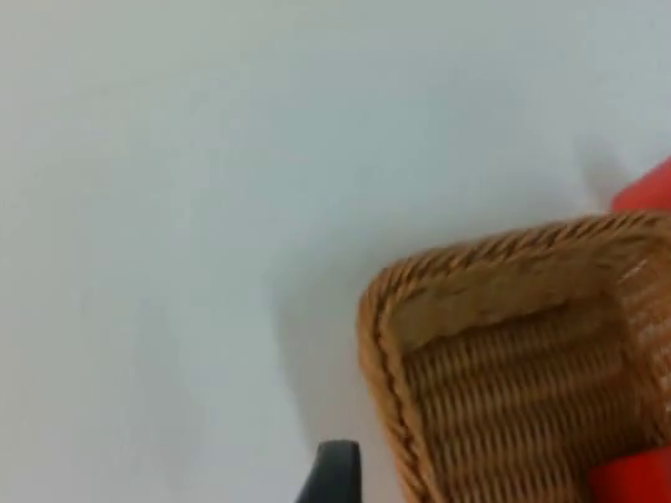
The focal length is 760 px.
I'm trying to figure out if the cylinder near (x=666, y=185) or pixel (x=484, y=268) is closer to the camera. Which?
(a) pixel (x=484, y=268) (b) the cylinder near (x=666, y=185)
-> a
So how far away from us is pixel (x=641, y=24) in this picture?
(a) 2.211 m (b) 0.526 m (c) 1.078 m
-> b
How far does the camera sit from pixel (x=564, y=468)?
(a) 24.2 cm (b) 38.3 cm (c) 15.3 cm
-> b
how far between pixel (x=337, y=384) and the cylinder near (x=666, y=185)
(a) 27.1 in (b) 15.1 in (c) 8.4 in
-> c
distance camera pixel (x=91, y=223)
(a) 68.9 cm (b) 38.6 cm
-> b
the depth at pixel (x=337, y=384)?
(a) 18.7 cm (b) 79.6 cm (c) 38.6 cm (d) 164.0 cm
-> c
